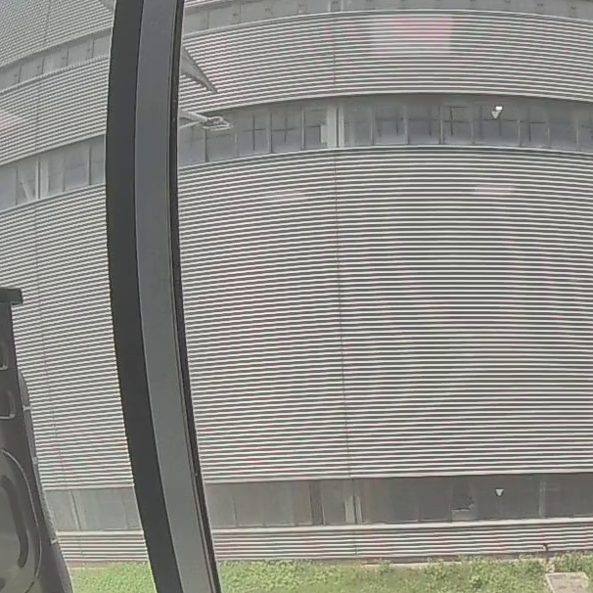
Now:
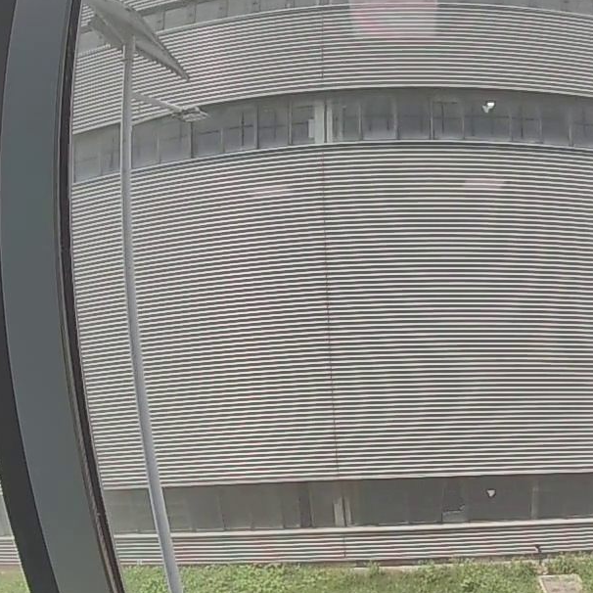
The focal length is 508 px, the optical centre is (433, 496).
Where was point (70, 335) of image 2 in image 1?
[177, 320]
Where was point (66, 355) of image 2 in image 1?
[176, 345]
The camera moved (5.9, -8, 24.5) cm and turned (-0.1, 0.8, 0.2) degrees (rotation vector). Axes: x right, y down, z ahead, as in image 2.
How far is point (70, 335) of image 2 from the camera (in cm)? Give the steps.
Match in image 1: (177, 320)
Lens distortion: too large to triangulate
Depth ≈ 71.3 cm
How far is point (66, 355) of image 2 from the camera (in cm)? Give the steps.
Match in image 1: (176, 345)
Lens distortion: too large to triangulate
Depth ≈ 70.9 cm
